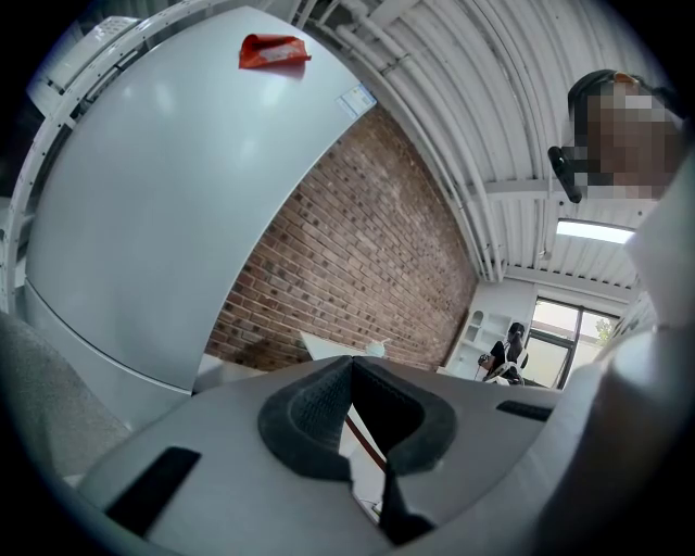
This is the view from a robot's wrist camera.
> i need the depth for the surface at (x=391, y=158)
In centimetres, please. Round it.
114 centimetres.
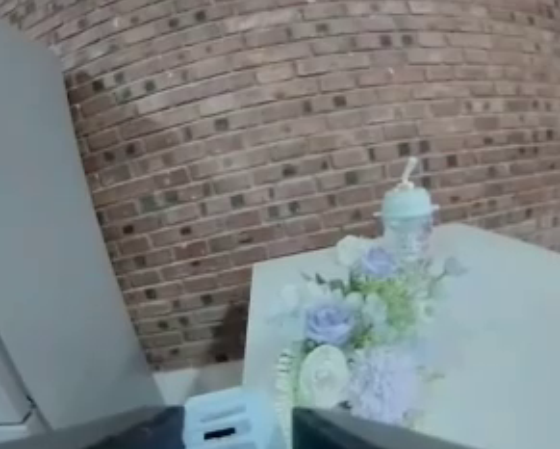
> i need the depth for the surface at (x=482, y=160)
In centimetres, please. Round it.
96 centimetres.
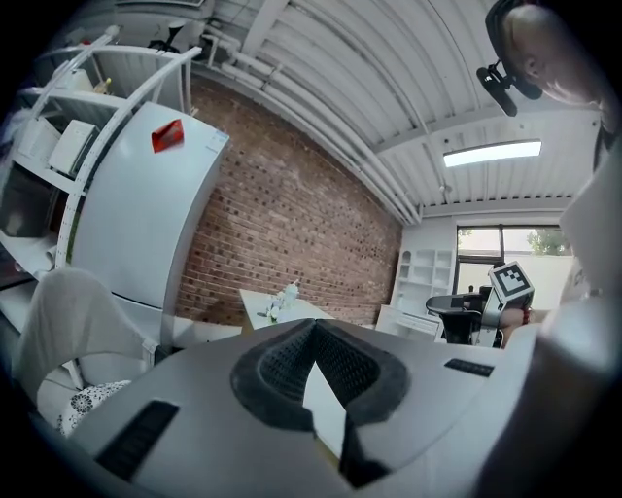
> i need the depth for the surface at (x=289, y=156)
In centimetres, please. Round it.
141 centimetres.
